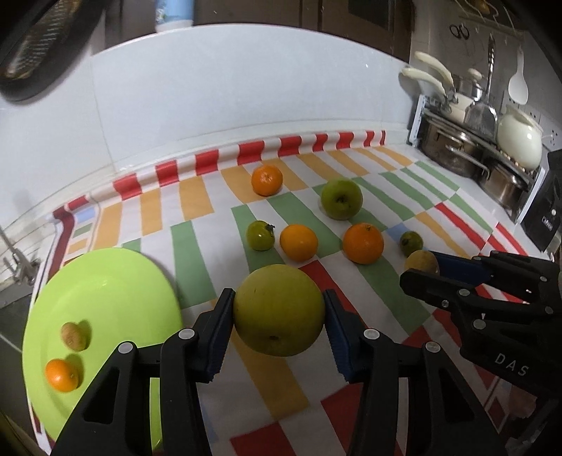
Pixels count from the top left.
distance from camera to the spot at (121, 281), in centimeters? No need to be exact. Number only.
16
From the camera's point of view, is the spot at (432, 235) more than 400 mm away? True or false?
false
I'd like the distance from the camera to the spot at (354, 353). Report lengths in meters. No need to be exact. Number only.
0.07
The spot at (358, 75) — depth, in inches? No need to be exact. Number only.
13
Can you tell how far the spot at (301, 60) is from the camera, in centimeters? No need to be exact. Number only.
28
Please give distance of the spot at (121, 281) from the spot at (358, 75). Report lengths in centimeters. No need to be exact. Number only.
53
